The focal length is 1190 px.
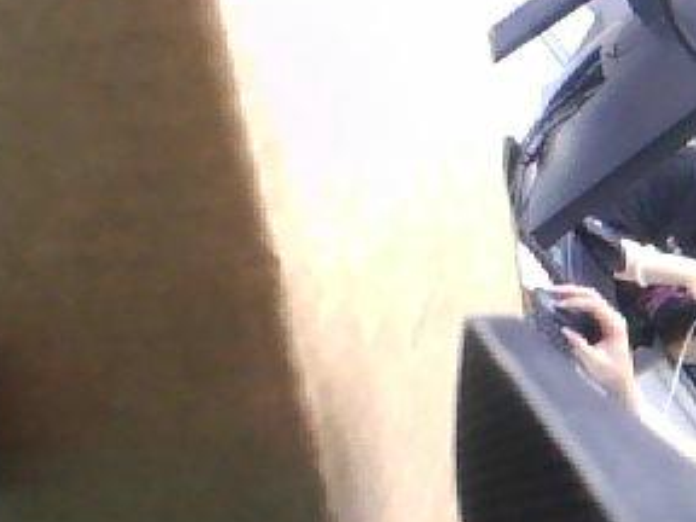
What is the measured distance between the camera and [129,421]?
0.379 ft

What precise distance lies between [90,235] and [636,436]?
48mm

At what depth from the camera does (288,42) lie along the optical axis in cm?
11.2

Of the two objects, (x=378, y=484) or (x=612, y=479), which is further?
(x=378, y=484)

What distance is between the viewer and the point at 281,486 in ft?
0.38

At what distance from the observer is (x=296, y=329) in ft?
0.35

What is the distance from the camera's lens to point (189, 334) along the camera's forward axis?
109 mm

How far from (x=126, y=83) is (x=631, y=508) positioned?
4.9 cm

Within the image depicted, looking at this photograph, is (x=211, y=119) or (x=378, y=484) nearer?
(x=211, y=119)

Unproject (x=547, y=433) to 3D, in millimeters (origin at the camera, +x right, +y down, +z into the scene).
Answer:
(15, 13, 97)

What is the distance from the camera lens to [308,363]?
0.11 m

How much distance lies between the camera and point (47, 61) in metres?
0.10

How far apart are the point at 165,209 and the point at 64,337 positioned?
0.061 feet

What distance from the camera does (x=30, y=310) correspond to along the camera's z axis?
0.367 ft

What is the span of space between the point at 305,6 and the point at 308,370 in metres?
0.04

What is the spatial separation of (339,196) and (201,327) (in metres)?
0.03

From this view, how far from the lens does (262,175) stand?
102 mm

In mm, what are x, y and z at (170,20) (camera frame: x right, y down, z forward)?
(-14, -19, 94)

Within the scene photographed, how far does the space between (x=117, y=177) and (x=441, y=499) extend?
0.08m

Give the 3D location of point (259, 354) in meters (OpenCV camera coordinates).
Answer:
(-0.008, 0.008, 0.108)
